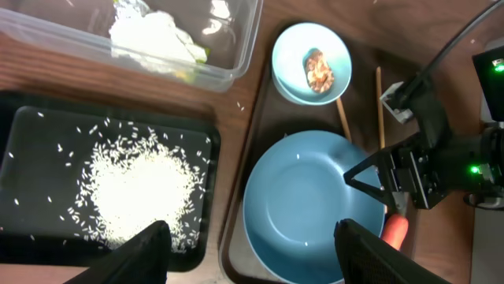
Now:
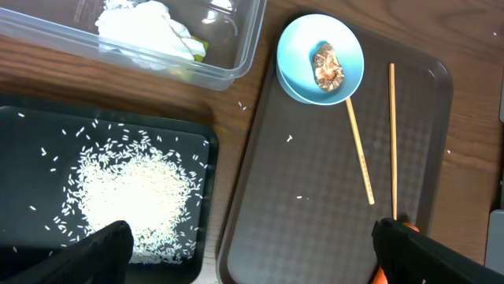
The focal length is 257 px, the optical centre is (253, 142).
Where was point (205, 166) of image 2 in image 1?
[207, 161]
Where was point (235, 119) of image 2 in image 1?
[234, 119]
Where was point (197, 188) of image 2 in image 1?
[200, 181]
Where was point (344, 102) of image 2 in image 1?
[334, 102]
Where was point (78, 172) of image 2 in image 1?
[91, 166]
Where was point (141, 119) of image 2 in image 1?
[149, 118]
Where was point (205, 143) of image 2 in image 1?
[208, 140]
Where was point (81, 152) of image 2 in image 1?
[94, 148]
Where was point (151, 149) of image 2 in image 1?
[158, 145]
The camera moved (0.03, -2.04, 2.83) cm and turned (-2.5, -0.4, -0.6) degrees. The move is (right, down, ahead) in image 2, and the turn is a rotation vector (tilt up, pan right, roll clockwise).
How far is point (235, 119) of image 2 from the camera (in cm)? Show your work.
Same point in image 1: (234, 119)
Lens distortion: small
Without the rotation = (234, 119) rotated by (2.5, 0.4, 0.6) degrees = (236, 107)
Shift in y = 107 − 119 = -12 px
Pixels from centre = 107 − 142 = -35 px
Depth = (focal length × move down − pixels from centre × move ahead) ÷ shift = (257 × (-2.04) − (-35) × 2.83) ÷ (-12) = (-524.28 − (-99.05)) ÷ (-12) = -425.23 ÷ (-12) = 35.4 cm
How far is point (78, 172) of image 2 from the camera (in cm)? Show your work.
Same point in image 1: (91, 166)
Lens distortion: small
Without the rotation = (91, 166) rotated by (2.5, 0.4, 0.6) degrees = (94, 153)
Shift in y = 153 − 172 = -19 px
Pixels from centre = 153 − 142 = 11 px
Depth = (focal length × move down − pixels from centre × move ahead) ÷ shift = (257 × (-2.04) − 11 × 2.83) ÷ (-19) = (-524.28 − 31.13) ÷ (-19) = -555.41 ÷ (-19) = 29.2 cm
